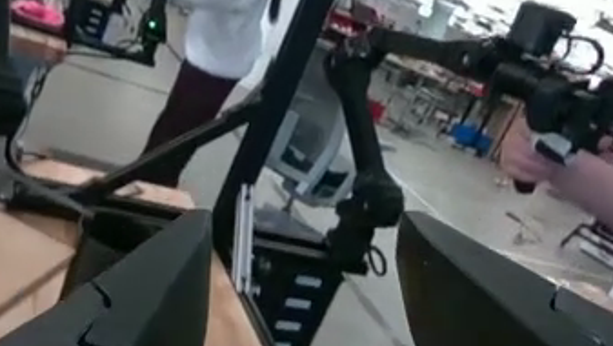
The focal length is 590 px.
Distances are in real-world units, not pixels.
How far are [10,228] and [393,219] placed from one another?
2.173 ft

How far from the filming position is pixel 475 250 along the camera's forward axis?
91 millimetres

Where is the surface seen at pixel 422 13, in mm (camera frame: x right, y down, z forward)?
(931, -1292, 4783)

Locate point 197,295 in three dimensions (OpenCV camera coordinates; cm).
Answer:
(-1.7, 1.8, 8.9)

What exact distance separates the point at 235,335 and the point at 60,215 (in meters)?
0.280

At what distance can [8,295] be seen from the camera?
1.195 feet

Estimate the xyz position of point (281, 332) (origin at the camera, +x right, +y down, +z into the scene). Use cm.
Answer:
(-4.3, 25.3, 95.7)

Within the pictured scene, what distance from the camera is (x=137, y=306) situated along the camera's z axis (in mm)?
68

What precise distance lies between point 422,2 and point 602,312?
4.978 m

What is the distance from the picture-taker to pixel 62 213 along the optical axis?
0.756m

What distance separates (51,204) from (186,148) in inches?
7.49

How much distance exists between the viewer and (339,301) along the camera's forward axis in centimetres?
276.7

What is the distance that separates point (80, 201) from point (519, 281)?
775 mm

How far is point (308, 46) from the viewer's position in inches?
31.30

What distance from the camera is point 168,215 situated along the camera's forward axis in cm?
87.0

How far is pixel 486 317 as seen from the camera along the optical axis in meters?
0.077

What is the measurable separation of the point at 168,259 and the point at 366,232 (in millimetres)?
920

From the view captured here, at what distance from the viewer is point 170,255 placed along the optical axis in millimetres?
83
